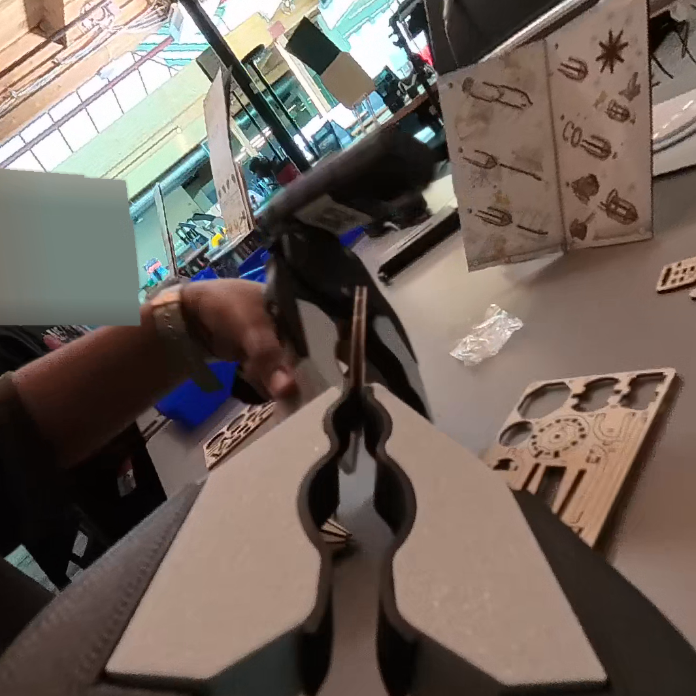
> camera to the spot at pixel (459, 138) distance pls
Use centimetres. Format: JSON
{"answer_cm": 49.5}
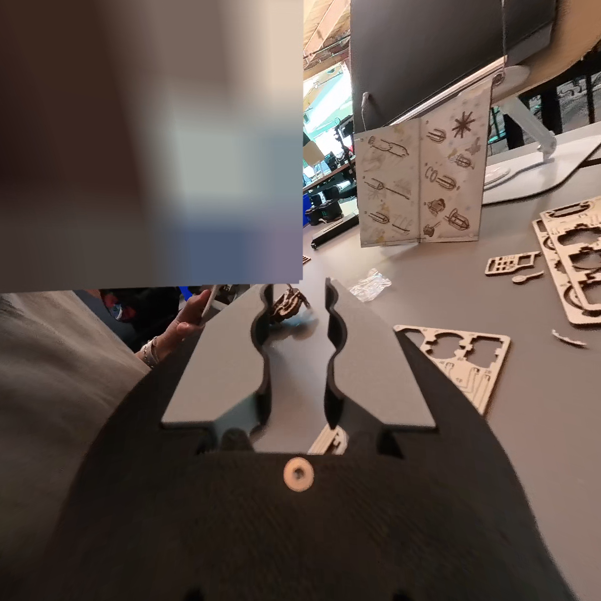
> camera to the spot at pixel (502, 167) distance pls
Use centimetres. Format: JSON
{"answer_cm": 41.1}
